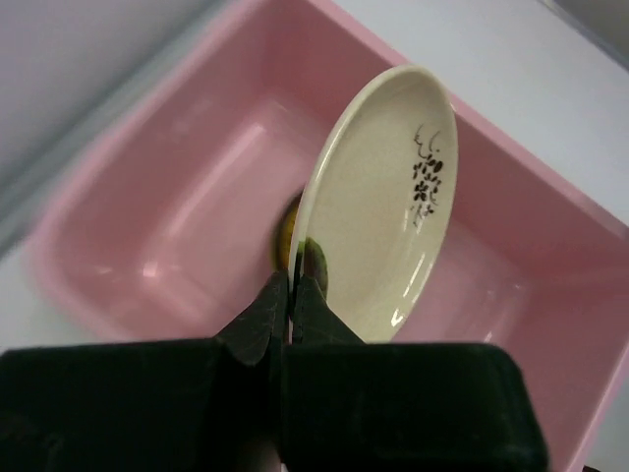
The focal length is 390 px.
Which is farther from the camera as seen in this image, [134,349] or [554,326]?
[554,326]

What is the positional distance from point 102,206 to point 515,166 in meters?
0.334

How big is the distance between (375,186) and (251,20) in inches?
8.19

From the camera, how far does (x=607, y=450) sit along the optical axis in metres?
0.424

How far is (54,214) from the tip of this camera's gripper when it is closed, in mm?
200

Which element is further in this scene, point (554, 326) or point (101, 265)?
point (554, 326)

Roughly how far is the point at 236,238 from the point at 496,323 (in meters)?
0.304

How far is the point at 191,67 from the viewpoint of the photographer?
29.2 centimetres

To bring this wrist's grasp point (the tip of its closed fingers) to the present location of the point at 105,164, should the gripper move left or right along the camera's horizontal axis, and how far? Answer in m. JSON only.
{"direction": "left", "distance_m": 0.144}

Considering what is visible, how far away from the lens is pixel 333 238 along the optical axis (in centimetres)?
18.5

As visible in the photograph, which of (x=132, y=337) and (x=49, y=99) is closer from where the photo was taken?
(x=132, y=337)

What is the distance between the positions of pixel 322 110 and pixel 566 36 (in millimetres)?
385

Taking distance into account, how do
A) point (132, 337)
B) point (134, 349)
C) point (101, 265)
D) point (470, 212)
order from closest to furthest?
1. point (134, 349)
2. point (132, 337)
3. point (101, 265)
4. point (470, 212)

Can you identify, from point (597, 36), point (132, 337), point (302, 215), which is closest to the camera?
point (302, 215)

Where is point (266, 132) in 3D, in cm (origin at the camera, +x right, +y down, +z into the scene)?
(-5.9, -11.9, 43.9)

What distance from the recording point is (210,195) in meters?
0.416

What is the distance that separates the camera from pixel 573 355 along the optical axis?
0.338 metres

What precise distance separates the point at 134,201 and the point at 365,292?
0.736 ft

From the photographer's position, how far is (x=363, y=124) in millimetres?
178

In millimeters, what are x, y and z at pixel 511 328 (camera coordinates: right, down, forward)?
(216, 103, 427)

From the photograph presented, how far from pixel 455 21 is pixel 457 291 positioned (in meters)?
0.361

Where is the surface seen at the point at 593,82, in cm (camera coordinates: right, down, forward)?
(37.8, -21.2, 52.5)

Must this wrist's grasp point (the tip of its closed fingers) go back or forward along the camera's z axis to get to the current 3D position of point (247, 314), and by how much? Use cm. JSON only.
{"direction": "back", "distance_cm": 4.7}

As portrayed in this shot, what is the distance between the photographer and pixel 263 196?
1.390 feet

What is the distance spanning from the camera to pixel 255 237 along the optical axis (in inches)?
16.27

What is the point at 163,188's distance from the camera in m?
0.362

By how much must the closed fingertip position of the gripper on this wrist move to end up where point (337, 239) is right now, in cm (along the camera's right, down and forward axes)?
(1.6, -1.7, 3.8)
